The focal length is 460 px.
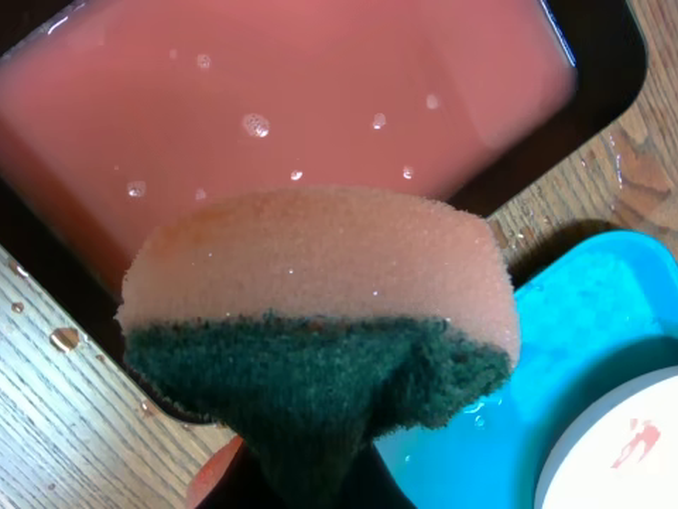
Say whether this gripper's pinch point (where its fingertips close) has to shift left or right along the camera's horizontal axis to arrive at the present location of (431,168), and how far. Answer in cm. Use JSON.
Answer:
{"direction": "right", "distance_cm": 5.5}

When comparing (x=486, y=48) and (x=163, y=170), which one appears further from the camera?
(x=486, y=48)

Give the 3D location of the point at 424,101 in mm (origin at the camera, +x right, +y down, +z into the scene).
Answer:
(42, -76, 231)

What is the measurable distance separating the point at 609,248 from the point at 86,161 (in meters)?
0.281

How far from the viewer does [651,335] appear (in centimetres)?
29.7

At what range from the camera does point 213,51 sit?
0.204m

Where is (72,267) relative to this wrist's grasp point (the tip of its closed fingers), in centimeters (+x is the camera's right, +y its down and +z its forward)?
(-11.3, -2.8, 10.4)

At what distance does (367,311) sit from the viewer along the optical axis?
2.48 inches

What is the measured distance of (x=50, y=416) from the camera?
0.224m

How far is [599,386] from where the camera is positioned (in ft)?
0.973

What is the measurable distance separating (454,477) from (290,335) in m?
0.269

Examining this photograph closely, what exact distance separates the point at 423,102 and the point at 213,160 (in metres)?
0.107

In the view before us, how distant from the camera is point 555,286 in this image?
0.896 ft

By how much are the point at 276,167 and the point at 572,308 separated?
19.2 cm

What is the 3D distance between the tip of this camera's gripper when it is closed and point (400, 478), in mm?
213

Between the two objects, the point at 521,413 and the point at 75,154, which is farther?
the point at 521,413

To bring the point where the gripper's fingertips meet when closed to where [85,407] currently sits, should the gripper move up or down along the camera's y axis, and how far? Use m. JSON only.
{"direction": "down", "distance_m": 0.046}

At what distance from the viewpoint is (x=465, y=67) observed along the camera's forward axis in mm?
232

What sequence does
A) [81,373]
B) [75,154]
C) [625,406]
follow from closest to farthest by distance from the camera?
[75,154], [81,373], [625,406]

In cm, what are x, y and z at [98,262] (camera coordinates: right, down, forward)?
(-11.5, 0.4, 21.0)

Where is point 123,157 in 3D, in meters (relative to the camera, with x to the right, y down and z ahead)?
(-0.099, -0.044, 0.204)

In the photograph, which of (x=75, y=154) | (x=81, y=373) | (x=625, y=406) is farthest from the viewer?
(x=625, y=406)

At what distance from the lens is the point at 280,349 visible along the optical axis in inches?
2.41

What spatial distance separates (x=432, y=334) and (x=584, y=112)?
8.57 inches

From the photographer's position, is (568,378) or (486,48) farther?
(568,378)

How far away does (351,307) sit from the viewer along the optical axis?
0.063 meters

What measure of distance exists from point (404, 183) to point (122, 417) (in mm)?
192
